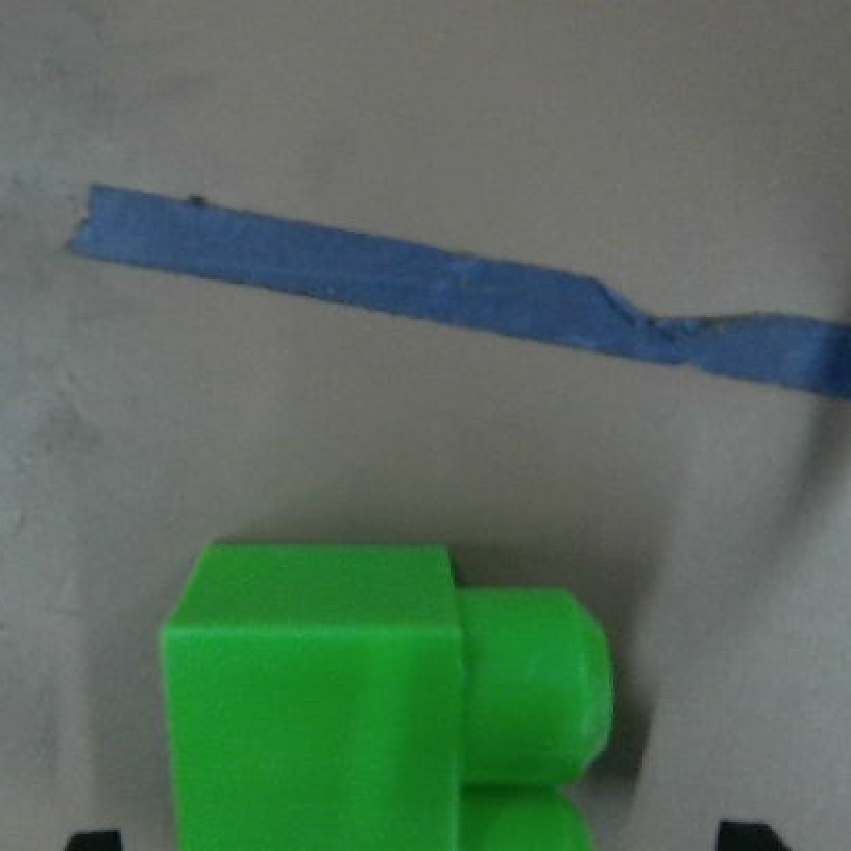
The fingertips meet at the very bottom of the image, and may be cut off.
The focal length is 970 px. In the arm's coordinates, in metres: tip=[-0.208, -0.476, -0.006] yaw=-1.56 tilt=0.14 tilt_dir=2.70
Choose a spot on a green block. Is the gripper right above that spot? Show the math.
Green block: pixel (353, 697)
Spot straight below the gripper: (413, 849)
Error right in the picture ≈ -0.008 m
Error up in the picture ≈ 0.041 m
Picture right, in the arm's axes = (cos(yaw), sin(yaw)) = (cos(-1.56), sin(-1.56)) = (0.011, -1.000)
Picture up, in the arm's axes = (-sin(yaw), cos(yaw)) = (1.000, 0.011)
Move = error right × picture right + error up × picture up = -0.008 × (0.011, -1.000) + 0.041 × (1.000, 0.011) = (0.041, 0.008) m
Target = tip + move = (-0.208, -0.476) + (0.041, 0.008) = (-0.167, -0.468) m
Length of the move = √(0.041² + 0.008²) = 0.042 m
Lined up (within 0.02 m)? 0.042 ≥ 0.02, so no
